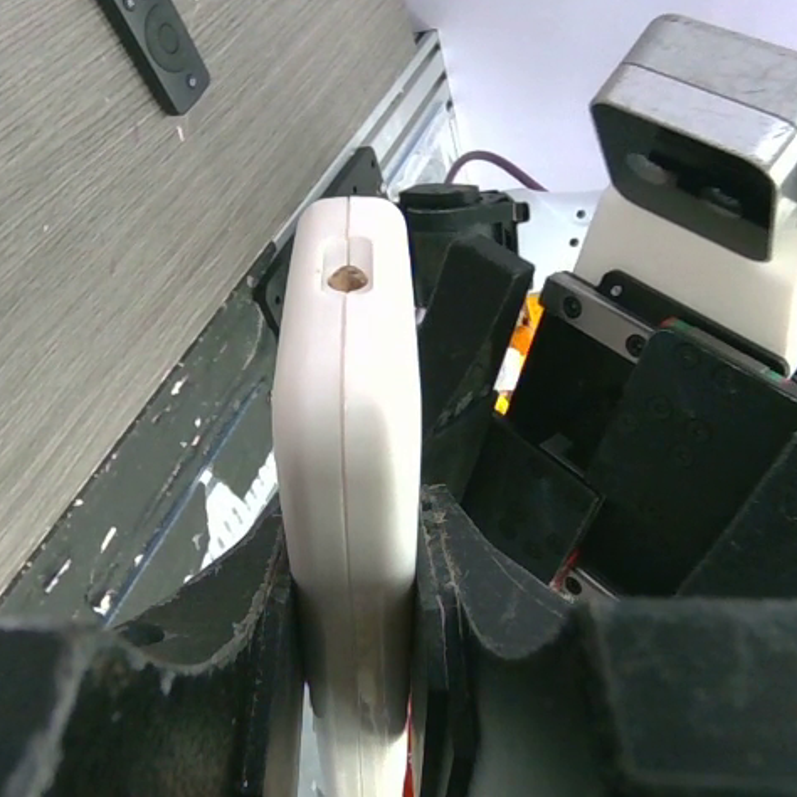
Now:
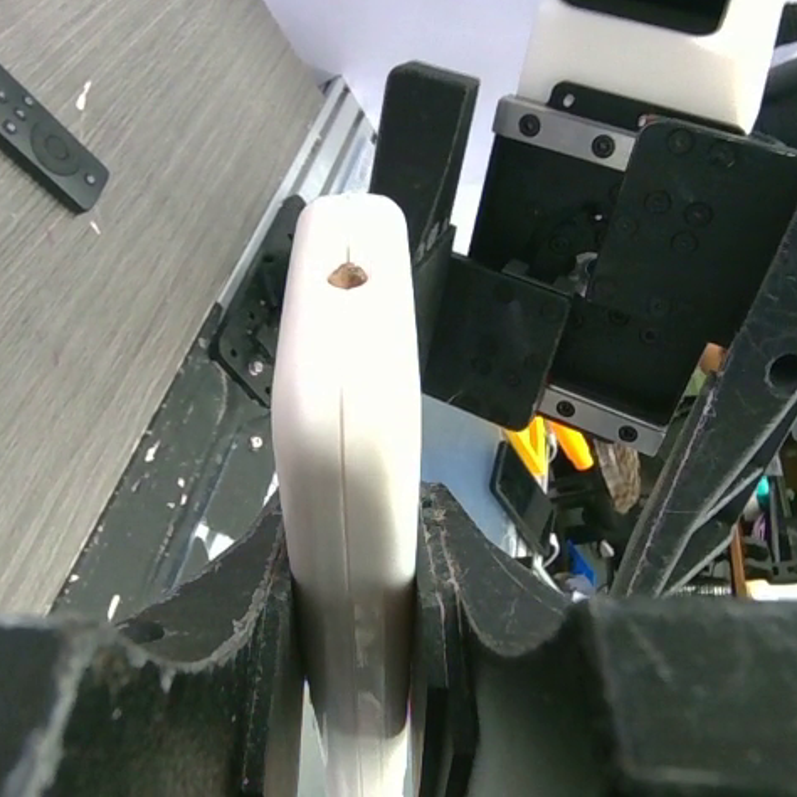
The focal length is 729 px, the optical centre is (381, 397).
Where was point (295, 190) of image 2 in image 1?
[368, 141]
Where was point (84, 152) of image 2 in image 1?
[192, 49]
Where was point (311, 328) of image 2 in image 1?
moved
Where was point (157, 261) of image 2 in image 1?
[229, 184]
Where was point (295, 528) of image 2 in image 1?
on the gripper
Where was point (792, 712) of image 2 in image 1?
on the gripper
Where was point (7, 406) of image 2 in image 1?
[56, 307]
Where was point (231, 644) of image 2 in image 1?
on the gripper
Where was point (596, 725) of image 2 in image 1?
on the gripper
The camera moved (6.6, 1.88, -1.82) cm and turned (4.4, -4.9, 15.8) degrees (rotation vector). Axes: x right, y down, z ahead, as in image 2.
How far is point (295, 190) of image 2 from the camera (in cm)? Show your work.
In image 1: (368, 141)
Lens distortion: small
With the camera's turn undone = (368, 141) rotated by (-4.4, 4.9, -15.8) degrees = (369, 206)
Shift in x = 369 - 295 = 74 px
Pixels from centre = 369 - 381 = -12 px
Depth = (focal length * move right - pixels from centre * move ahead) / shift = (729 * 6.6 - (-12) * (-1.82)) / 74 = (4811.4 - 21.84) / 74 = 4789.56 / 74 = 64.7 cm
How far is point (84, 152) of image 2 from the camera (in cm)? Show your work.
In image 1: (192, 49)
Lens distortion: small
With the camera's turn undone = (192, 49) rotated by (-4.4, 4.9, -15.8) degrees = (186, 174)
Shift in x = 186 - 84 = 102 px
Pixels from centre = 186 - 381 = -195 px
Depth = (focal length * move right - pixels from centre * move ahead) / shift = (729 * 6.6 - (-195) * (-1.82)) / 102 = (4811.4 - 354.9) / 102 = 4456.5 / 102 = 43.7 cm
